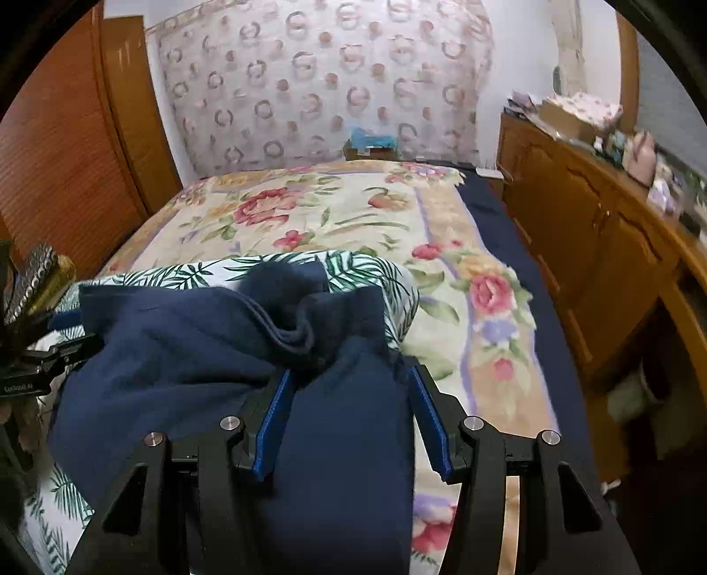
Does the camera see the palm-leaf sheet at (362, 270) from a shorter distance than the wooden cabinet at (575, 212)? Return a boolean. True
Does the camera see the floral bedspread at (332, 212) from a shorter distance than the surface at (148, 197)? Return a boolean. True
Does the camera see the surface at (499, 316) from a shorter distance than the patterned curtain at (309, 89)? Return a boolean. True
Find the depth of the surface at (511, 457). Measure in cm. Around 6.2 cm.
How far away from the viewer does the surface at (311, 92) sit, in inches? Around 53.2 in.
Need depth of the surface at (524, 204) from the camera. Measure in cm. Around 129.1 cm.
